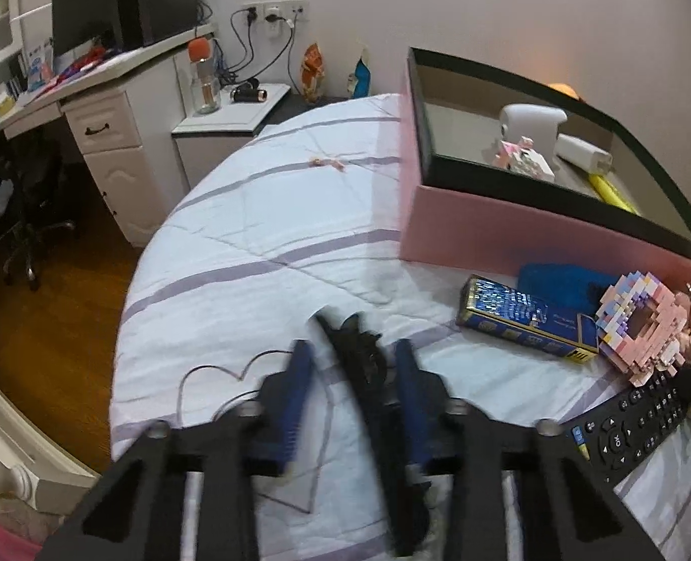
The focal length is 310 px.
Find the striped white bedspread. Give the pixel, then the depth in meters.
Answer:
[266,242], 0.152 meters

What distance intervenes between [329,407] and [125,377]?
90mm

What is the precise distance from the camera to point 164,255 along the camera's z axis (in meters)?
0.145

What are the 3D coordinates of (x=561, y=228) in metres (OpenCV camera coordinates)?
(0.102, -0.024, 0.119)

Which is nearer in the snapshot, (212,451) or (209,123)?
(212,451)

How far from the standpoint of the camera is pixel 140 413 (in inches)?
3.81

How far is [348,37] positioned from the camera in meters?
0.831

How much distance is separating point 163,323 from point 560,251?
0.194 m

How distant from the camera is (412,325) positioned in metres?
0.130

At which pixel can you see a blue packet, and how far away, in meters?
(523, 322), 0.121 meters

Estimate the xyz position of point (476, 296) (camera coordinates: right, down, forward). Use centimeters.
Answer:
(5.7, 0.7, 12.6)

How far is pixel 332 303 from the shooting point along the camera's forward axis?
0.133 metres

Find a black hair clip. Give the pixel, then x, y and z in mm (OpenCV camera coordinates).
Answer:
(357, 342), at (5, 25, 121)

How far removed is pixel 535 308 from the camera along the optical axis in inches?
4.89

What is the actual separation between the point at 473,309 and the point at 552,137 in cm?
17.5

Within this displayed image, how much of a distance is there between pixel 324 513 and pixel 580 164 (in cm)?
32.3

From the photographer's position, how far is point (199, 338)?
0.388ft

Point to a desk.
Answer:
[80,91]

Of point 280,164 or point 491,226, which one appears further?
point 280,164

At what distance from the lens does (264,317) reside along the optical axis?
12.7 cm

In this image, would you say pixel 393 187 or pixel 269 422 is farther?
pixel 393 187
